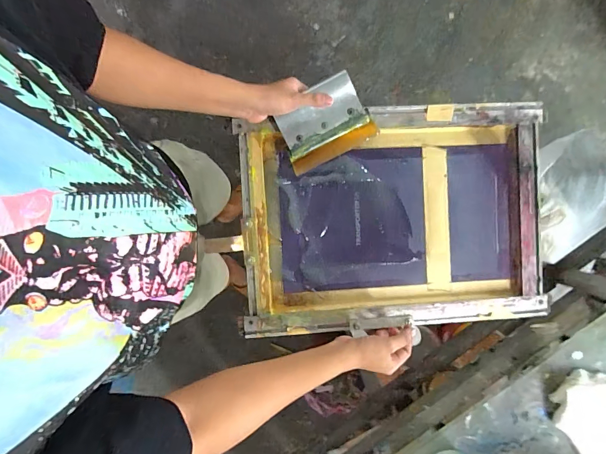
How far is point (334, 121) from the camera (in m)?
0.58
